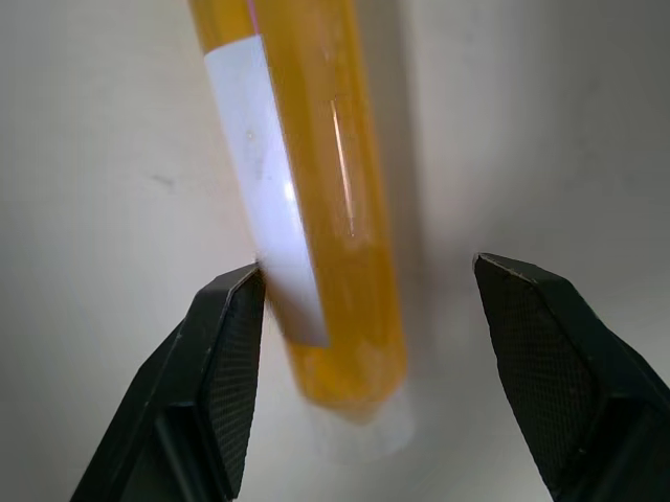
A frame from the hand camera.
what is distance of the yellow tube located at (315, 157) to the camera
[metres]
0.080 m
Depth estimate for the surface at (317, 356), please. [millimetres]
94 mm
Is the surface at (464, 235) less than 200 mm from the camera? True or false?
true
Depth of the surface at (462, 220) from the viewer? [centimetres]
10.2 cm
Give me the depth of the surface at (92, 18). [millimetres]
84 mm
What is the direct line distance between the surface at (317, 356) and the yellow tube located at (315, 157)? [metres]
0.044 m
